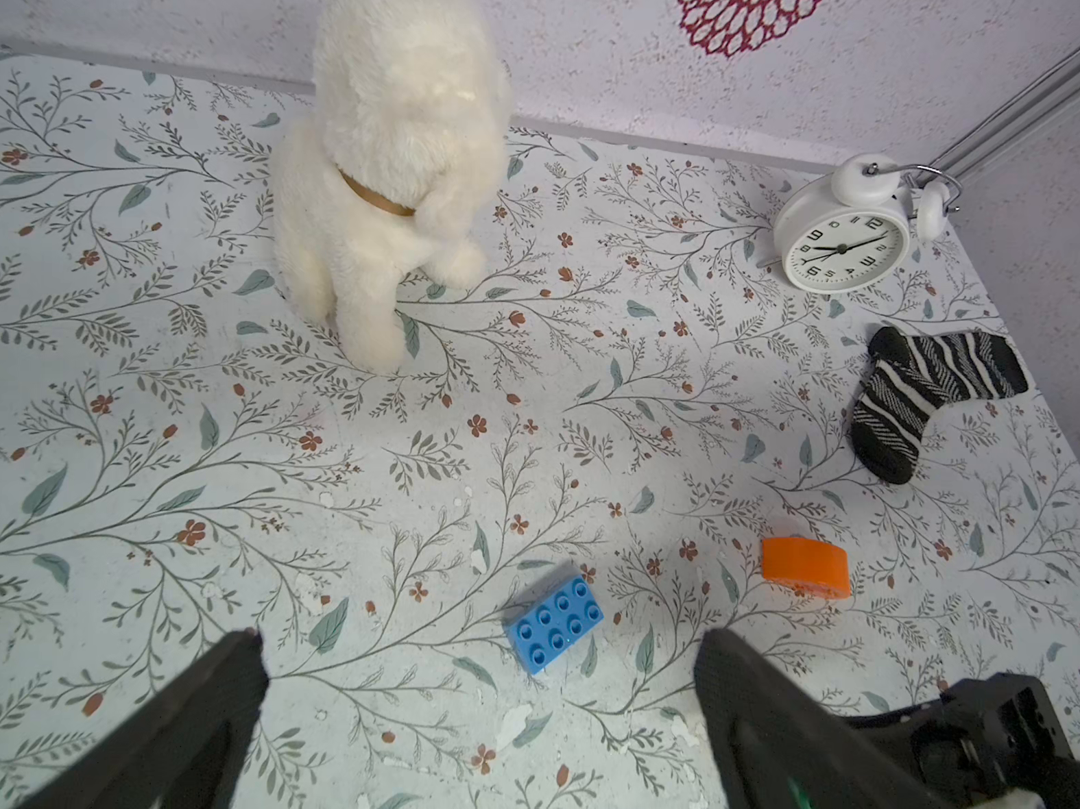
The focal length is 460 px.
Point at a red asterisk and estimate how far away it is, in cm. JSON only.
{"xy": [804, 566], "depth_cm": 36.2}
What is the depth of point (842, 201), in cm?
43.5
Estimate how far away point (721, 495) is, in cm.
39.6
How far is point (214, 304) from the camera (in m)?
0.351
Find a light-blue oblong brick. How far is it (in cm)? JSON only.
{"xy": [554, 622], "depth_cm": 31.5}
